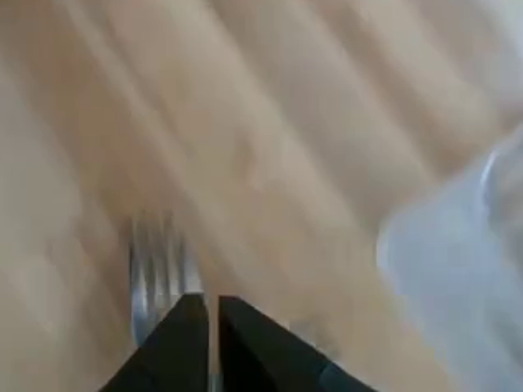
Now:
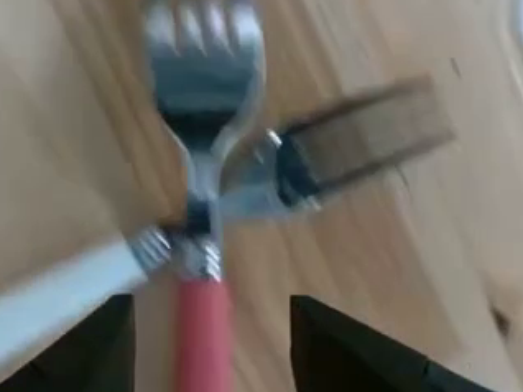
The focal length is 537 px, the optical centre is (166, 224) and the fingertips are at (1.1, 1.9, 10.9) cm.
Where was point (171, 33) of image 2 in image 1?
[145, 301]
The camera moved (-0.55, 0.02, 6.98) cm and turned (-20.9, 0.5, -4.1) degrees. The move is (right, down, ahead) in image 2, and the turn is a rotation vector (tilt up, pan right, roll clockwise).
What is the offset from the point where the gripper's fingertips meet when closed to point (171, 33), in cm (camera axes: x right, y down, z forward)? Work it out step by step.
Match in image 1: (145, 301)
Lens distortion: small
Without the rotation = (145, 301) rotated by (20.9, -0.5, 4.1) degrees = (142, 101)
Shift in y = 101 - 33 = 68 px
Pixels from centre = 101 - 224 = -123 px
Depth = (focal length × move down - pixels from centre × move ahead) / shift = (537 × 0.02 - (-123) × 6.98) / 68 = (10.74 - (-858.54)) / 68 = 869.28 / 68 = 12.8 cm
Right of the camera = (x - centre x) × depth / focal length = (171 - 166) × 12.8 / 537 = 0.1 cm
Down from the camera = (y - centre y) × depth / focal length = (33 - 224) × 12.8 / 537 = -4.6 cm
From the fingertips = (right, down, depth) - fingertips = (0.1, -4.6, 12.8) - (1.1, 1.9, 10.9) = (-1.0, -6.5, 1.9) cm
Would the fingertips close on that exact spot? no
